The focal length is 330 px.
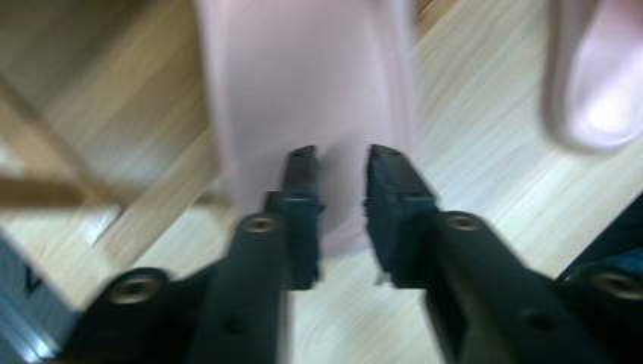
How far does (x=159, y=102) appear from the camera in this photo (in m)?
0.173

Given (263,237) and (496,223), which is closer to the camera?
(263,237)

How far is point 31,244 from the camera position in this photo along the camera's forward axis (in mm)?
333

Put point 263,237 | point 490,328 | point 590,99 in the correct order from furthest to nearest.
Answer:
point 590,99 > point 263,237 > point 490,328

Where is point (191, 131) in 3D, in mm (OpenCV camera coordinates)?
(-68, -27, 172)

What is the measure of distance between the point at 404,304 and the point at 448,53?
27.3 centimetres

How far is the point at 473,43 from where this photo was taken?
35.5cm

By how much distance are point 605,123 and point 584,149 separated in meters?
0.037

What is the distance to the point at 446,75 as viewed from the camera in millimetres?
355

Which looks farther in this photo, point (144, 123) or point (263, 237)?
point (144, 123)

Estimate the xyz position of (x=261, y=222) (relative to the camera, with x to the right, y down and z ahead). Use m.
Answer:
(-0.015, 0.010, 0.080)

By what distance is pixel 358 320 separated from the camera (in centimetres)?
34.8

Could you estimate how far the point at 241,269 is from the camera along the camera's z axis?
65 millimetres

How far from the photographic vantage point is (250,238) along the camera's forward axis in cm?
7.4

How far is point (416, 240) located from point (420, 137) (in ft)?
0.945

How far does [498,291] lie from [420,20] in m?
0.366

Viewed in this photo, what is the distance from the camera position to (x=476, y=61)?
354 millimetres
